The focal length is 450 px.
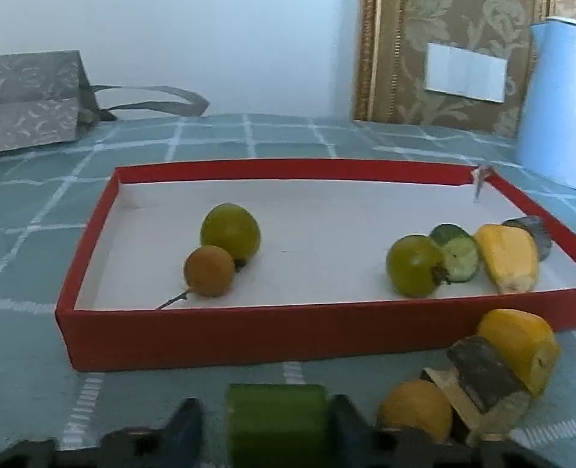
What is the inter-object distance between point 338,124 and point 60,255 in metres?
0.478

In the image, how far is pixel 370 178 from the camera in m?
0.373

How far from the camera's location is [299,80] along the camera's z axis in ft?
2.662

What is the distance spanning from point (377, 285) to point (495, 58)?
0.709 m

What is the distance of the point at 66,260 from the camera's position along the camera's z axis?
0.267 meters

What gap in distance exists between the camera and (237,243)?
249mm

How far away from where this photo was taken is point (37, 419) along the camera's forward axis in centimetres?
15.1

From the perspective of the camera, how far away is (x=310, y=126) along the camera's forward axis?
0.624 metres

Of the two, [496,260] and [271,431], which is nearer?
[271,431]

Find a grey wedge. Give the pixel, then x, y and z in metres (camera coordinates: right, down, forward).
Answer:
(488, 380), at (0.077, 0.053, 0.153)

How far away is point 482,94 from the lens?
0.783 metres

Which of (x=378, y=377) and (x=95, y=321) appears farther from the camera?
(x=378, y=377)

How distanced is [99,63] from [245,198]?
573 mm

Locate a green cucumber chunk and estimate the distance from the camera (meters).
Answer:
[277,429], 0.125 meters

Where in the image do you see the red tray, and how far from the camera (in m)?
[367,334], 0.194 m

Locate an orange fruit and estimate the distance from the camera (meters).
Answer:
(416, 410), 0.148 meters

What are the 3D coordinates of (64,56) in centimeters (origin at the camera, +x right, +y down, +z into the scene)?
(-25.9, -22.1, 46.4)

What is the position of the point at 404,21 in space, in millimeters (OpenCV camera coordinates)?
(202, -374, 709)

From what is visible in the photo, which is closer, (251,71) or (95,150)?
(95,150)

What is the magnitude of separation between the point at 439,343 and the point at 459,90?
2.285 ft

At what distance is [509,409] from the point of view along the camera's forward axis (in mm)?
148
